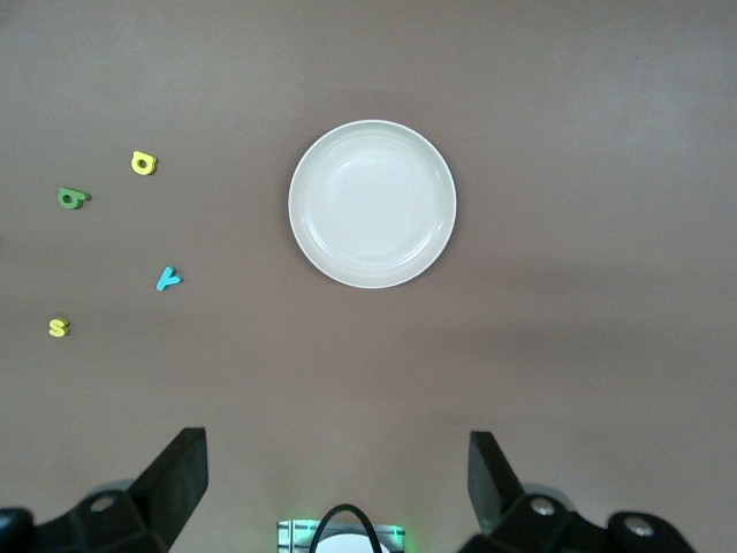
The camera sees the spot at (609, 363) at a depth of 600 millimetres.
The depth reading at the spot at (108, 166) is 539 millimetres.
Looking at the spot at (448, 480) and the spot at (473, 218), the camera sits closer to the spot at (473, 218).
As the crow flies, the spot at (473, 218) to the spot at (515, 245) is 64 millimetres.
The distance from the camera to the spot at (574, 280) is 570 millimetres.
